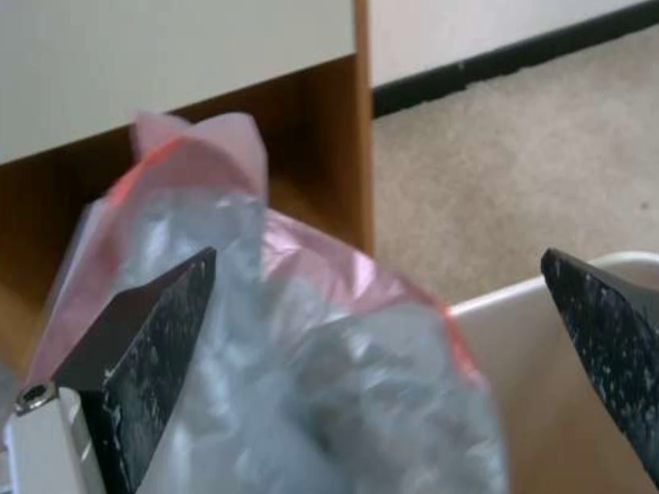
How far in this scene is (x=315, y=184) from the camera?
0.584 meters

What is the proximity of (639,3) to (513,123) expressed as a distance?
0.462 m

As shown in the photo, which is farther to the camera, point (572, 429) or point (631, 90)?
point (631, 90)

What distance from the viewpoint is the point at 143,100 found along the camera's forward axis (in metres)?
0.309

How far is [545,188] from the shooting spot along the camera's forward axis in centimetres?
66.6

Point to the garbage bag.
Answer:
(293, 365)

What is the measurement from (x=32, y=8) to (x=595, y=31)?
3.535 feet

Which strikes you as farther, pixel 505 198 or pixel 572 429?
pixel 505 198

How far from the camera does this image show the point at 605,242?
0.590 metres

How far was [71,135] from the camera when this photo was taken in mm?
307

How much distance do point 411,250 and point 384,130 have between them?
0.262 m

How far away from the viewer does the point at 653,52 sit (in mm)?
883

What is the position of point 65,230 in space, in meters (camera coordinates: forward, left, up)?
(0.531, 0.349, 0.017)

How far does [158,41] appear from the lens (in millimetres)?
292

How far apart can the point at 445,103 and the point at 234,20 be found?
24.97 inches

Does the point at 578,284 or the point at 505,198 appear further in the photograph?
the point at 505,198

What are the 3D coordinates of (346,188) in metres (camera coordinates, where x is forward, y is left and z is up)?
(0.491, -0.021, 0.054)

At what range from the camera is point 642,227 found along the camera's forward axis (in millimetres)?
600
